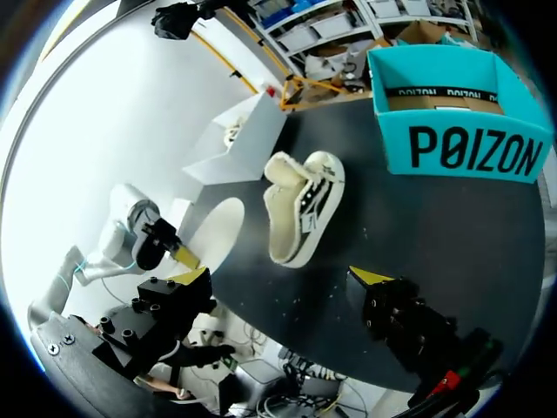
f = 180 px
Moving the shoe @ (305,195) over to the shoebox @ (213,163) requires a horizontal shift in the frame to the left.
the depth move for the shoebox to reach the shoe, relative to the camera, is closer
